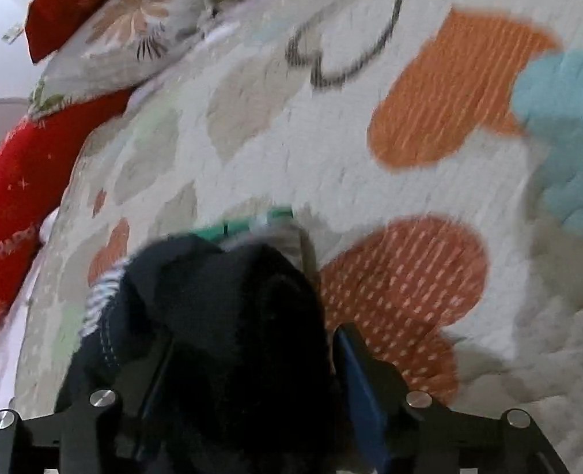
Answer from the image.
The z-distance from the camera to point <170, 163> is 33 centimeters.
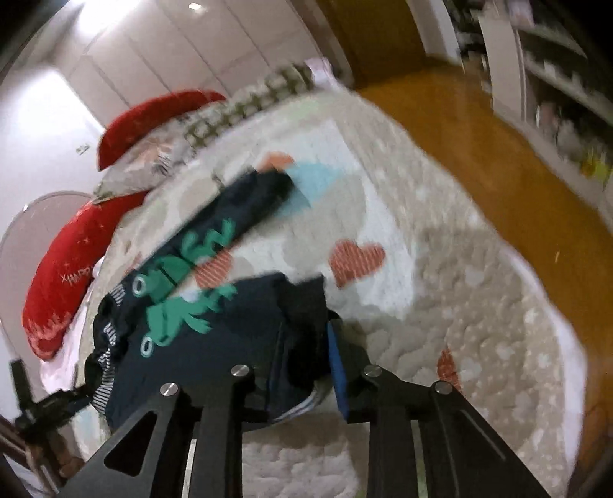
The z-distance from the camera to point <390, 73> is 168 centimeters.
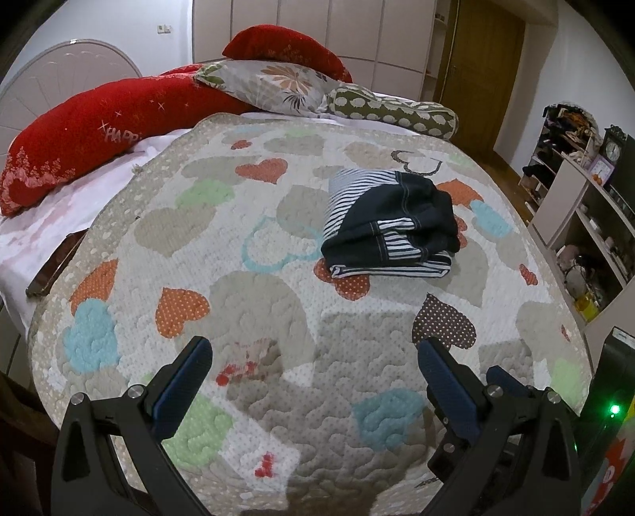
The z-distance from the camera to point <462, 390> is 7 centimeters.
